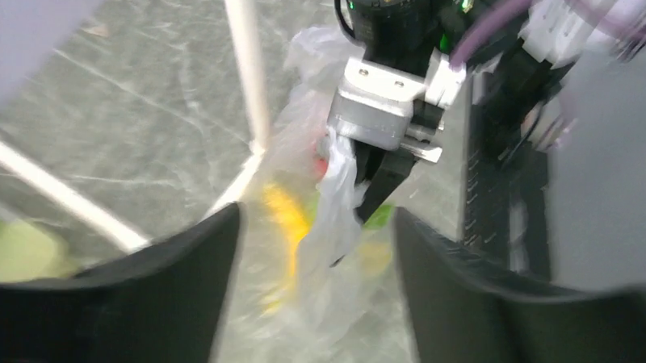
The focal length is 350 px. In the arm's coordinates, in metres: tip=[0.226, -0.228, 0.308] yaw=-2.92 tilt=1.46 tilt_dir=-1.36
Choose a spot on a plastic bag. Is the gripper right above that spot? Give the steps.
Plastic bag: pixel (283, 298)
Spot straight below the gripper: (309, 327)
Gap right in the picture ≈ -0.032 m
Gap up in the picture ≈ 0.031 m
Picture right, in the arm's axes = (cos(yaw), sin(yaw)) = (cos(-2.92), sin(-2.92)) = (-0.976, -0.220)
Picture up, in the arm's axes = (-sin(yaw), cos(yaw)) = (0.220, -0.976)
Move = gap right × picture right + gap up × picture up = -0.032 × (-0.976, -0.220) + 0.031 × (0.220, -0.976) = (0.038, -0.023) m
Target = tip + move = (0.226, -0.228) + (0.038, -0.023) = (0.264, -0.251) m
Distance to move = √(0.038² + (-0.023)²) = 0.044 m
Lined up (within 0.02 m)? 0.044 ≥ 0.02, so no
